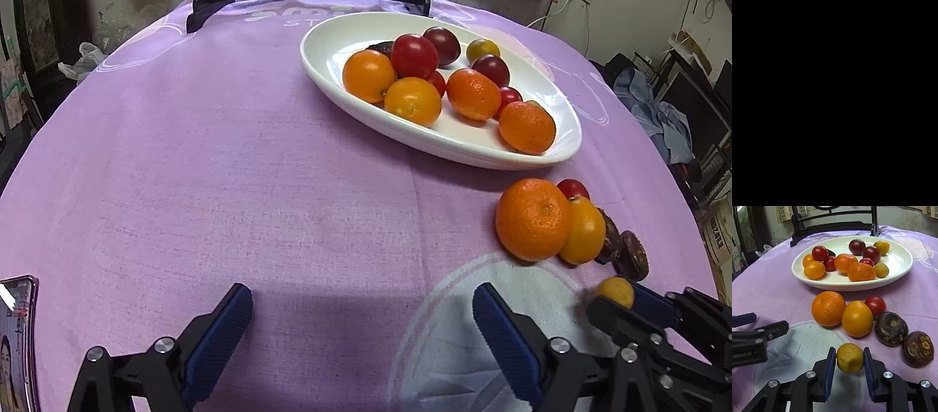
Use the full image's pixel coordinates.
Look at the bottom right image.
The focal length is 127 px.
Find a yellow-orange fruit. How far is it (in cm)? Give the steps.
Position in the image: (857, 318)
Edge pixels: (855, 337), (859, 300)
Span in the image = √((859 - 855)² + (337 - 300)²) = 37 px
Actual span ≈ 4.2 cm
Depth = focal length · actual span / span in the image = 127 · 4.2 / 37 = 14.4 cm
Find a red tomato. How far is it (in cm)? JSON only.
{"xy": [876, 305], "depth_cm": 15.6}
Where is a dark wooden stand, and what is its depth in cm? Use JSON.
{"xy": [832, 227], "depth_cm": 40.6}
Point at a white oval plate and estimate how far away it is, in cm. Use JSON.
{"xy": [902, 261], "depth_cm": 23.2}
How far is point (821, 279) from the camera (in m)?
0.225
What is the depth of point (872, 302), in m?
0.158
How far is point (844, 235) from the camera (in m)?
0.410
